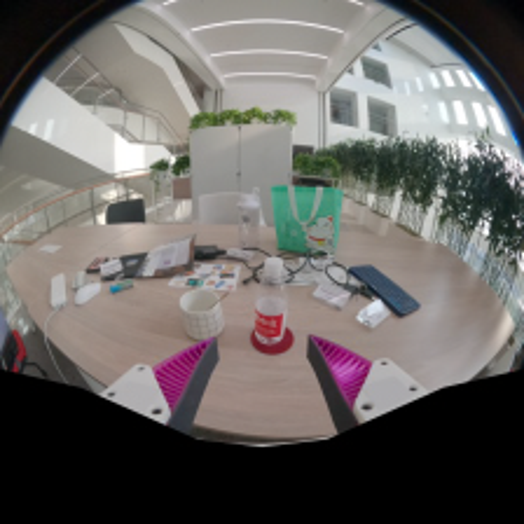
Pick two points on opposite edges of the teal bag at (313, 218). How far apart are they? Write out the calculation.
Physical span ≈ 23.7 cm
Edges: (274, 218), (338, 218)
Span in the image = 338 - 274 = 64 px
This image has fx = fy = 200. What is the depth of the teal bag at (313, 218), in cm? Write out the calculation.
Depth = focal length * physical span / span in the image = 200 * 23.7 / 64 = 74.1 cm
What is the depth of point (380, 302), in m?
0.465
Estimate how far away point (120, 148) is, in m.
2.920
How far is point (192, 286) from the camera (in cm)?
56.4
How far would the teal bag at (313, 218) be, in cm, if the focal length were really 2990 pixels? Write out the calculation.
Depth = focal length * physical span / span in the image = 2990 * 23.7 / 64 = 1107.2 cm
